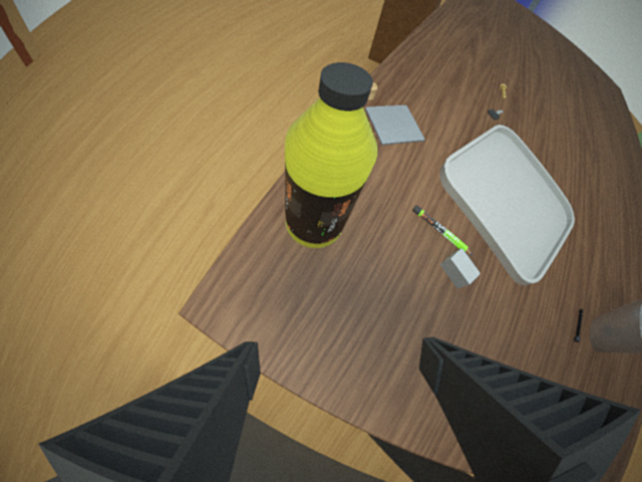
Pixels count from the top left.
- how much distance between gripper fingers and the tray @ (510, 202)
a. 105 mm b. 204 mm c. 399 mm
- c
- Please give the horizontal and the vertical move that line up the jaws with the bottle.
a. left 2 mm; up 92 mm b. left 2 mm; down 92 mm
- a
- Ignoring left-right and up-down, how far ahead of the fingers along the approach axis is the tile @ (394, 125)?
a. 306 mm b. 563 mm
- a
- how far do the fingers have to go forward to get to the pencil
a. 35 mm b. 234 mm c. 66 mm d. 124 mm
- b
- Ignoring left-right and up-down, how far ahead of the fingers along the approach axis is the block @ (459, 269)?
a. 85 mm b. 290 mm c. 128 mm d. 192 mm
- d
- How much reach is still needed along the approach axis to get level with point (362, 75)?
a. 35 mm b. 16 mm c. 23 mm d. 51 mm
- d
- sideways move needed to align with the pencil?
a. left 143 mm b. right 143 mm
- b
